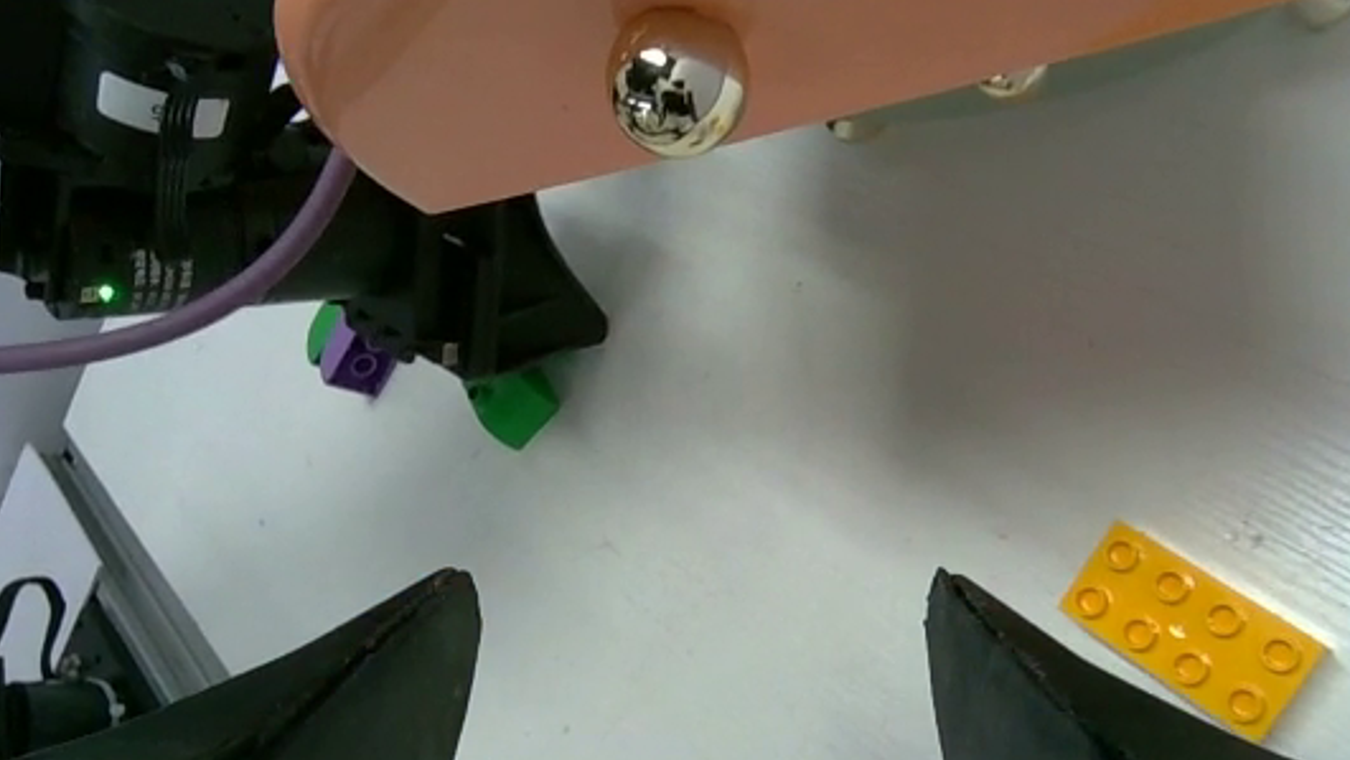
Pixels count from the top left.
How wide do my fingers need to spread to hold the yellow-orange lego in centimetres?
3.1
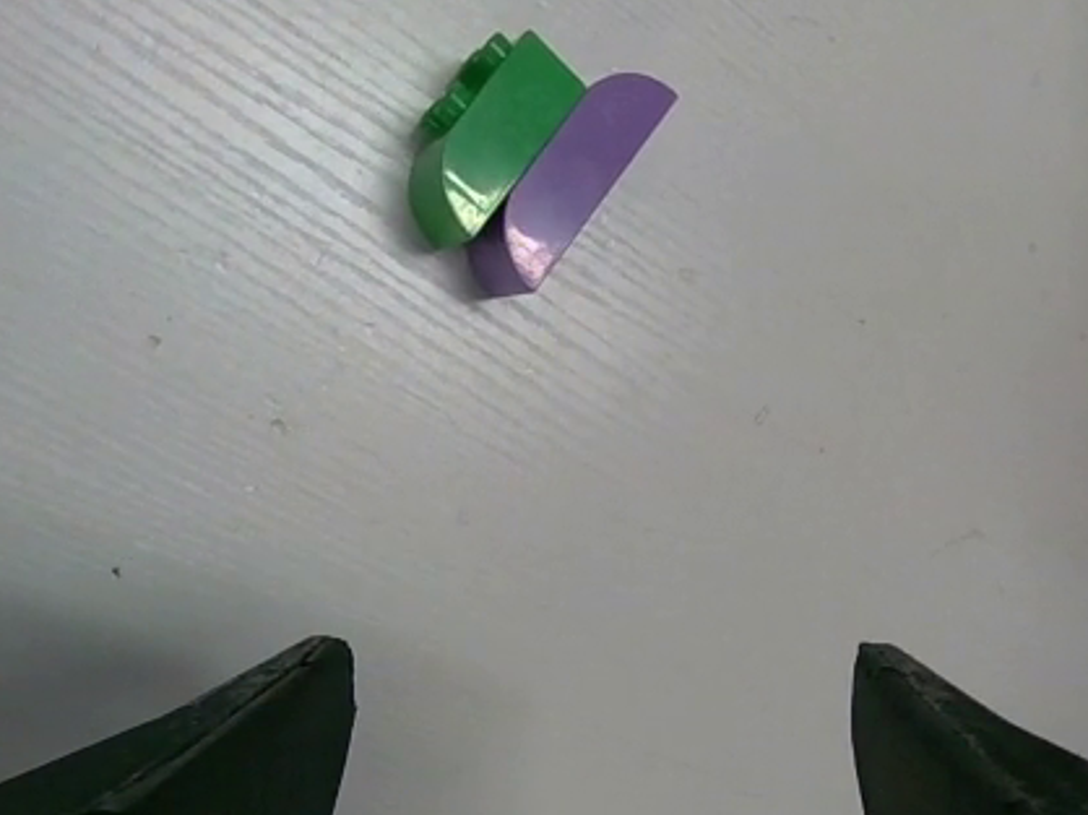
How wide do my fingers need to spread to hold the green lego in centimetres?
2.6
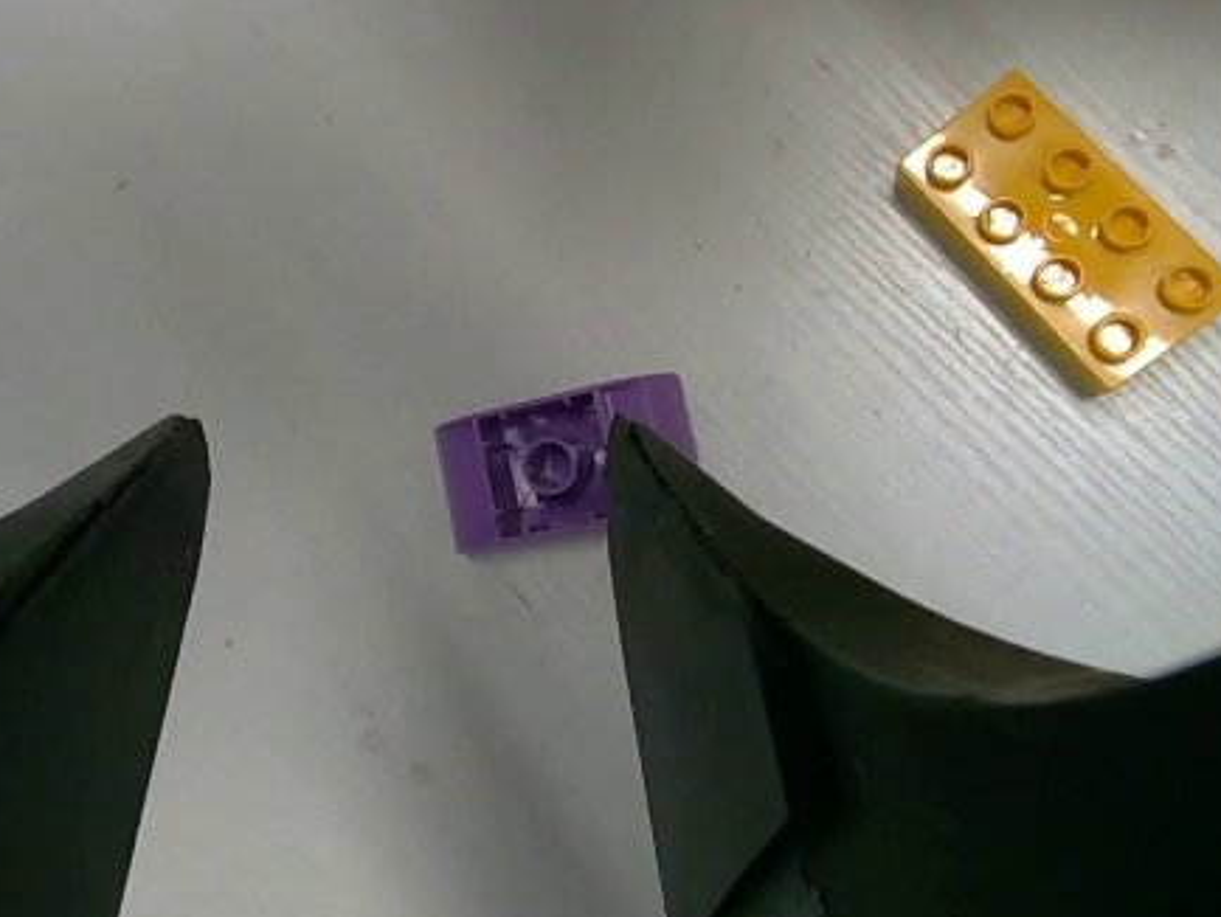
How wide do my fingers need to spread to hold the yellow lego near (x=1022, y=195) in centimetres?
3.4
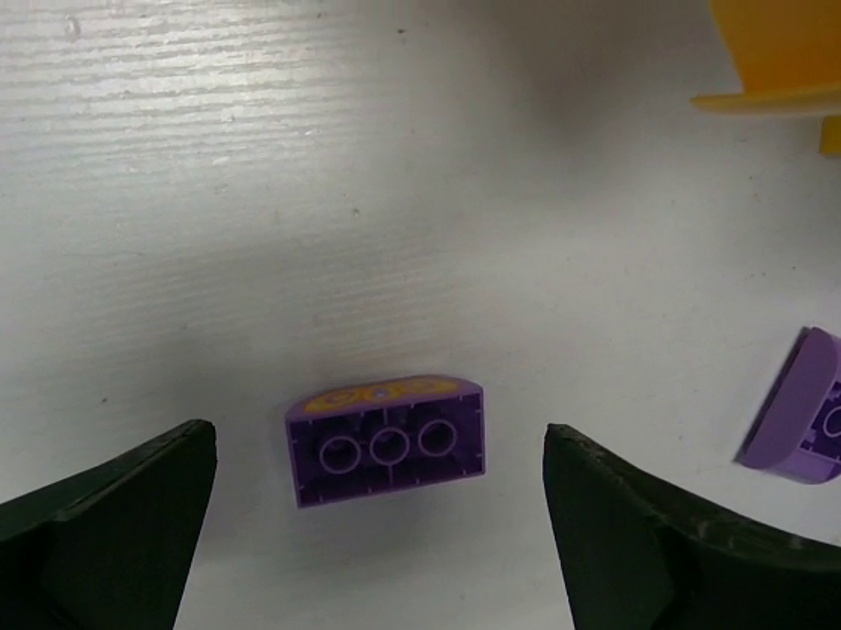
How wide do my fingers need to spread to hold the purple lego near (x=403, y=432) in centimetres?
3.6
